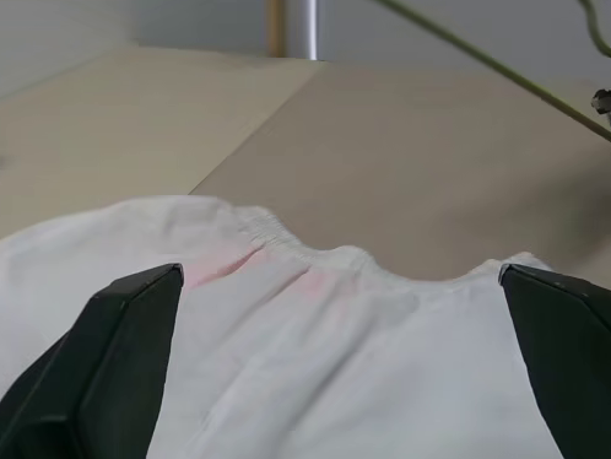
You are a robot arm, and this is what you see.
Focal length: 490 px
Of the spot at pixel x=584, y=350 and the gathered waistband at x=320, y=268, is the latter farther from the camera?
yes

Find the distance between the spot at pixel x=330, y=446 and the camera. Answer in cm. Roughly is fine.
It's roughly 22cm from the lens.

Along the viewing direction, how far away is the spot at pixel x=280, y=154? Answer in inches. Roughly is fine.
It's 20in away.

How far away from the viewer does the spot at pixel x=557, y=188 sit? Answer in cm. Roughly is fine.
About 44cm.

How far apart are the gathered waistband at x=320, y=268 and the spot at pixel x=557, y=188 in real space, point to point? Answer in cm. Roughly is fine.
Approximately 26cm.

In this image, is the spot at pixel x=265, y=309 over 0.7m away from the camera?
no

